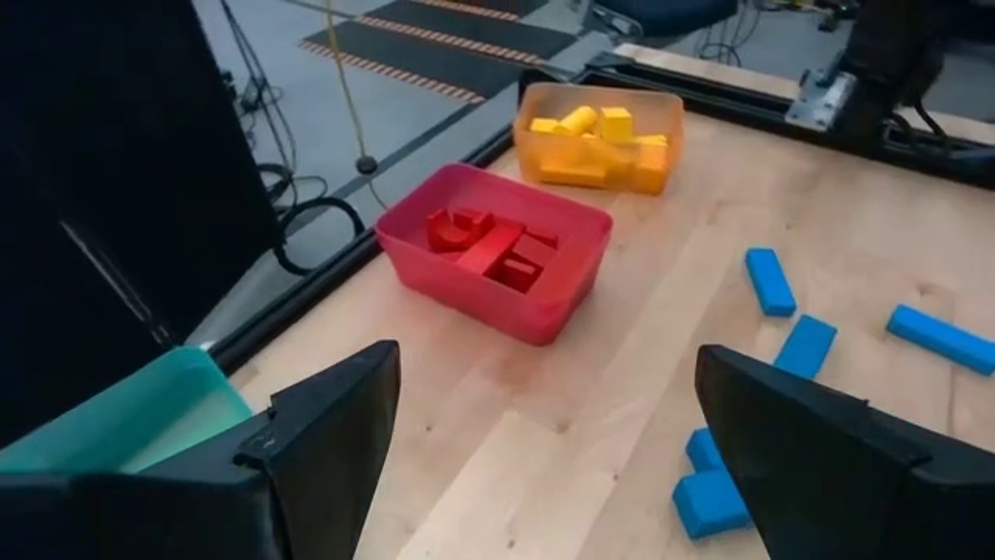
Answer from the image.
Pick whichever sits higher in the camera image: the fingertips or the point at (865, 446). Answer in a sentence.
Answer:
The fingertips are higher in the camera image.
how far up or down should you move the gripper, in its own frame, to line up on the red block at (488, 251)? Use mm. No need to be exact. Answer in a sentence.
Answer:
Move the gripper 72 mm down.
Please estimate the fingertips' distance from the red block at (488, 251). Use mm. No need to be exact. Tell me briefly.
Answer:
Around 351 mm to the red block at (488, 251).
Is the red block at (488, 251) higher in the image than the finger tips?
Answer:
Yes.
